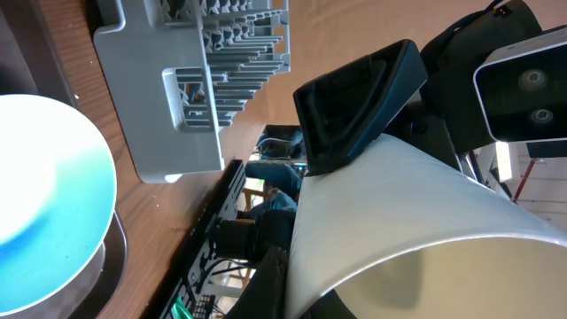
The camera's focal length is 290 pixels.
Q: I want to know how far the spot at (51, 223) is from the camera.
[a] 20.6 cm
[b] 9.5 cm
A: [a]
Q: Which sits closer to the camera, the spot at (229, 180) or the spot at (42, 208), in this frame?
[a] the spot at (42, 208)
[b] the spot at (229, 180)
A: [a]
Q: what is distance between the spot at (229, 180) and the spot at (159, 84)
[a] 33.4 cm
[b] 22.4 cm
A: [a]
